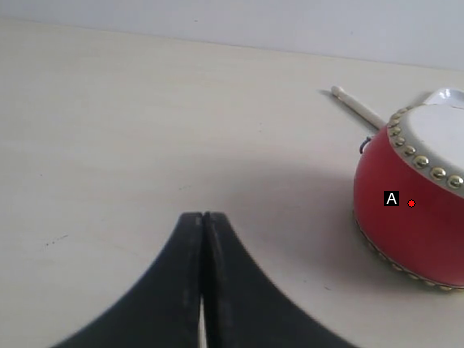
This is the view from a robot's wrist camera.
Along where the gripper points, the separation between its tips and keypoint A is 0.152 metres.
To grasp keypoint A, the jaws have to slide right.
